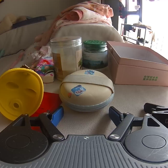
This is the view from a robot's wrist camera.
Query: Would the box near column 141, row 68 be farther from the viewpoint than the yellow plastic lid near column 18, row 93? Yes or no?
Result: yes
Query: Kindly provide the distance between the cartoon tissue pack near column 46, row 70 and the cream oval zip case near column 86, row 90. Answer in cm. No need to be exact.
Result: 15 cm
Query: Quick one: depth of the surface at column 134, row 96? Answer in cm. No need to be exact.
Result: 19 cm
Query: Guess how far the surface at column 59, row 42 is from the lens. Answer in cm. No need to be exact.
Result: 19 cm
Query: In this picture, how far from the camera is the cream oval zip case near column 86, row 90? Answer in cm. No need to be exact.
Result: 15 cm
